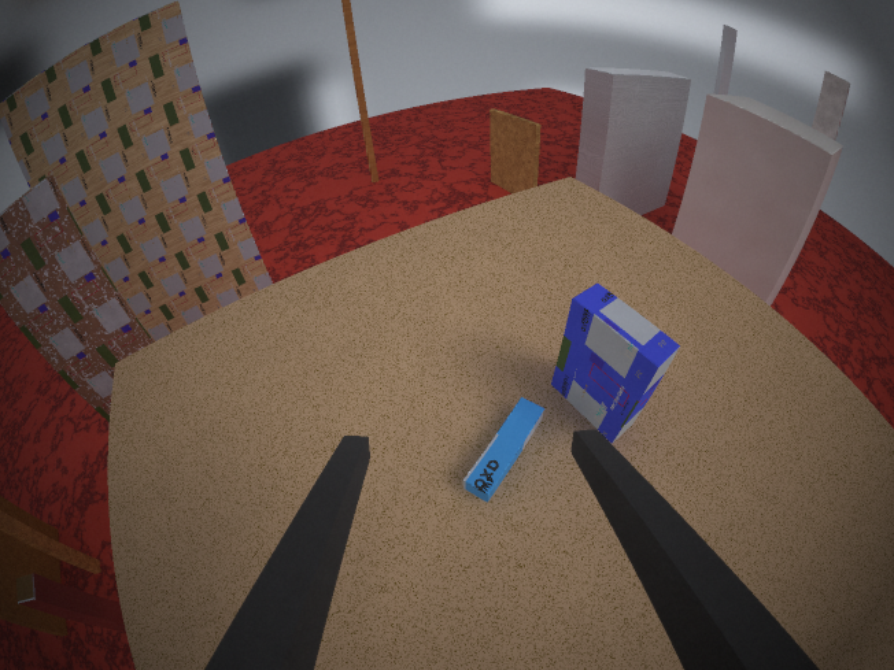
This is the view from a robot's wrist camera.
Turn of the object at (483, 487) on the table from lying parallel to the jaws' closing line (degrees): 53°
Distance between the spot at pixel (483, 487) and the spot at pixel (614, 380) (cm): 12.8 centimetres
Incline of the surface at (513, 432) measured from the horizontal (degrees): 0°
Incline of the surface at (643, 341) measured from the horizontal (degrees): 1°
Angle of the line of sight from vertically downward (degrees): 42°
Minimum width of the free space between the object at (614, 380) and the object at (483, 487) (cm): 3.3 centimetres
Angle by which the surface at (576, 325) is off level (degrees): 90°
